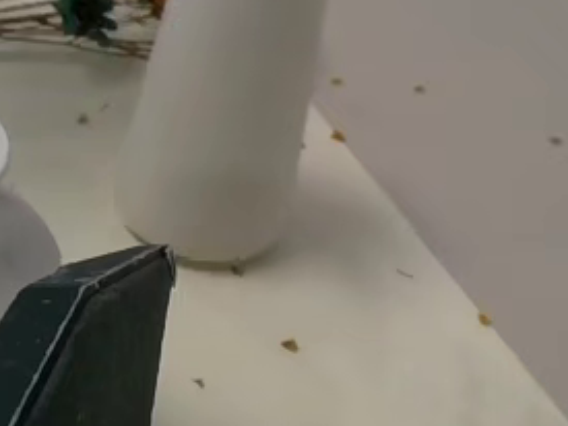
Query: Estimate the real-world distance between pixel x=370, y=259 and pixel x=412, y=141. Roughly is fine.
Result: 5 inches
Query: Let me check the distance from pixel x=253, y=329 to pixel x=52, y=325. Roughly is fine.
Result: 11 inches
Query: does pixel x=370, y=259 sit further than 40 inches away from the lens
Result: no
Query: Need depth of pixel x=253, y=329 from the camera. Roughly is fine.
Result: 14 inches
